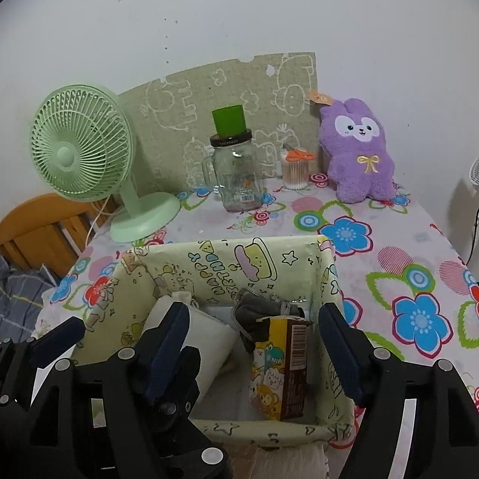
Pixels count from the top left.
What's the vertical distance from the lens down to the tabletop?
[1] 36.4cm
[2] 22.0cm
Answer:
2
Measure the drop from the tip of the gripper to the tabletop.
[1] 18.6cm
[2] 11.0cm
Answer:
2
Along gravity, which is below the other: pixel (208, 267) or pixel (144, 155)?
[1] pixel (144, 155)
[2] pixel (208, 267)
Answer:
2
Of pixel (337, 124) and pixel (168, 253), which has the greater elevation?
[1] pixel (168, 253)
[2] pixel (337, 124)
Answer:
2
